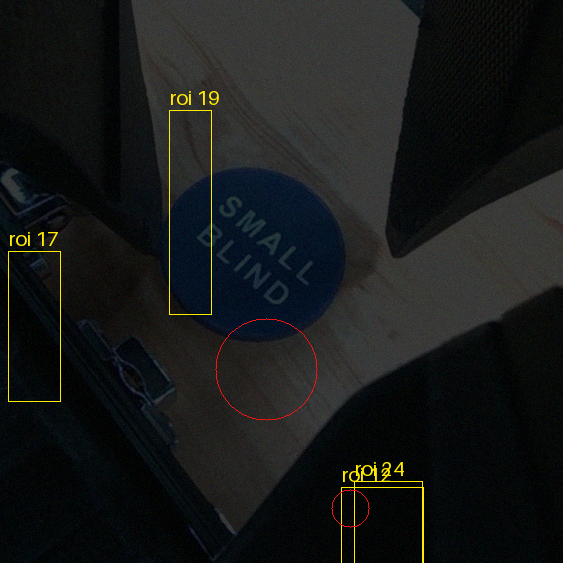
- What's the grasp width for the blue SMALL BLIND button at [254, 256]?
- 4.7 cm.
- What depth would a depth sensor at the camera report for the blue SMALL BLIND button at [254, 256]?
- 15.0 cm.
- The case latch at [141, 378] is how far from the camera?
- 10.6 cm.
